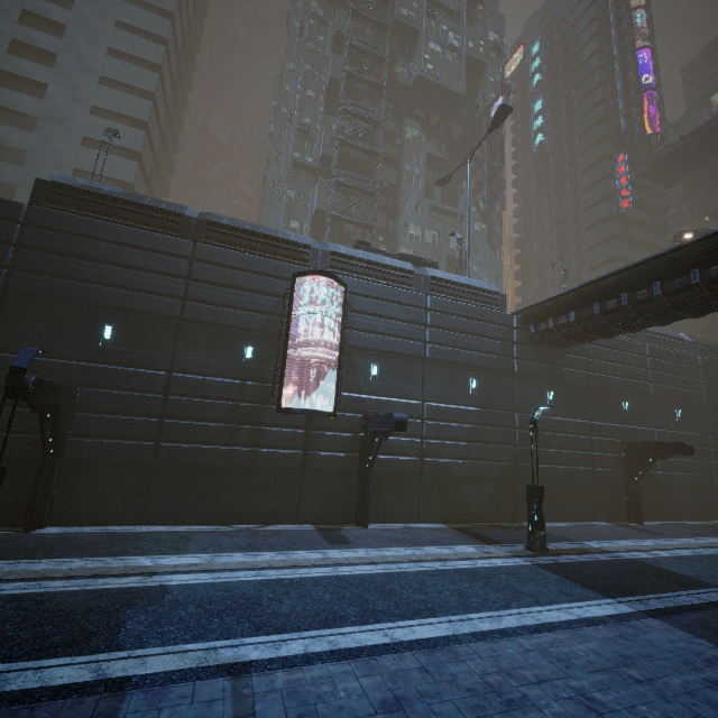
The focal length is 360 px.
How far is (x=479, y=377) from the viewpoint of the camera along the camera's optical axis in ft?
67.2

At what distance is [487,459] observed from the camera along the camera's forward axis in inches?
767

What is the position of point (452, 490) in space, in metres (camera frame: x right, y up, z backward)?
(4.86, -6.83, -18.61)

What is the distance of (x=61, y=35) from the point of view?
97.6 ft

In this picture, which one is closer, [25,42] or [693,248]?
[693,248]

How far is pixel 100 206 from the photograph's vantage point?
15336 millimetres

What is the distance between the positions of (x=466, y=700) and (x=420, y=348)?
14.9 meters

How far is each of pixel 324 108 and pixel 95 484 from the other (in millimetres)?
41091

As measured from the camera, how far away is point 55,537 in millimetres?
11625

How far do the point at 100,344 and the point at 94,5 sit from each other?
35.9m

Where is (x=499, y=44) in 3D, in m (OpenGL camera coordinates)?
(17.00, 37.99, -43.34)

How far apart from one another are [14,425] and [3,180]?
80.6ft

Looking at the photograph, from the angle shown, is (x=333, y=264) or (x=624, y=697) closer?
(x=624, y=697)

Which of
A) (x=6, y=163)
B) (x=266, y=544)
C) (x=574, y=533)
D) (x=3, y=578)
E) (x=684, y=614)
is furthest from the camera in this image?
(x=6, y=163)

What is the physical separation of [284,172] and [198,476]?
101 ft

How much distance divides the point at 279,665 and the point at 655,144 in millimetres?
68592

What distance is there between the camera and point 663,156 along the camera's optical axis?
4528 cm

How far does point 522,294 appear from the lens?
55.8 m

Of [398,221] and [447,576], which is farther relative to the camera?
[398,221]

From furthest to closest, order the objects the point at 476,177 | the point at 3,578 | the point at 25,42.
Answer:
the point at 476,177, the point at 25,42, the point at 3,578

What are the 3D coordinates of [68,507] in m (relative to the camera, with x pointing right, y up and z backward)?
(-10.57, -5.42, -13.09)

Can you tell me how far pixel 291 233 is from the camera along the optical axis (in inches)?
738

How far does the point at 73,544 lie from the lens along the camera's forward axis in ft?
36.5
